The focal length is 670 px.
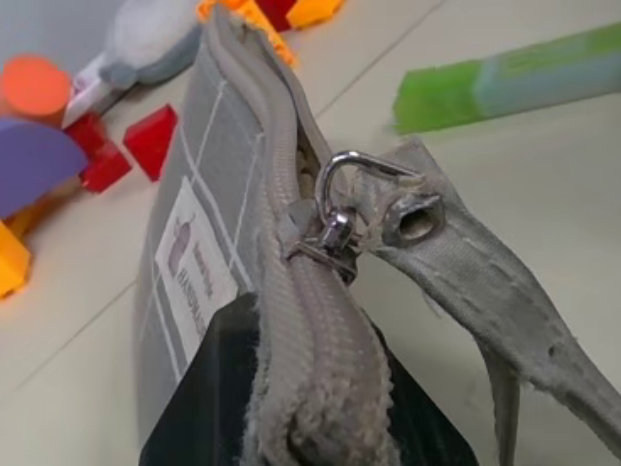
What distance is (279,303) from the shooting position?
7.3 cm

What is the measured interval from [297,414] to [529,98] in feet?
0.695

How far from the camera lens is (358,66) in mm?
351

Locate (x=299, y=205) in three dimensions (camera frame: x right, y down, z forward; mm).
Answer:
(-2, -3, 86)

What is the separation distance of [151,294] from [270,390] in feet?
0.375

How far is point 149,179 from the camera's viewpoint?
0.387 metres

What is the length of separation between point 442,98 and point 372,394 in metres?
0.212

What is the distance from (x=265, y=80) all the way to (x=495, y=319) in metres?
0.074

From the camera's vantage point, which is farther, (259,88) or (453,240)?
(259,88)

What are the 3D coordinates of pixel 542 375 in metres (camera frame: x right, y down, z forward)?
(0.024, 0.015, 0.074)

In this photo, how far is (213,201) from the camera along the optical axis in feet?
0.446

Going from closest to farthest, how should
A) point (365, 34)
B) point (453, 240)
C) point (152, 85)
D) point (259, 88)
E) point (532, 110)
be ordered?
point (453, 240) < point (259, 88) < point (532, 110) < point (365, 34) < point (152, 85)

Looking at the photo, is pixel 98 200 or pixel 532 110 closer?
pixel 532 110

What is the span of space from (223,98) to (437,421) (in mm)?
93

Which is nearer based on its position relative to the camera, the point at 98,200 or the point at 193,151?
the point at 193,151

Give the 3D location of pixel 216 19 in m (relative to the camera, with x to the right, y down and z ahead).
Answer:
(-0.023, -0.052, 0.162)

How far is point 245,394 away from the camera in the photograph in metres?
0.069

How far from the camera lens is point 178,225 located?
15.5cm

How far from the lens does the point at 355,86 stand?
0.335m

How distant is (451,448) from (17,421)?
23.6cm

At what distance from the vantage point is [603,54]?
23.2cm

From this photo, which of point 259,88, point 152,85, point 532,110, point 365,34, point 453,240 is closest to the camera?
point 453,240

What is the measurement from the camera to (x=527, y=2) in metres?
0.311
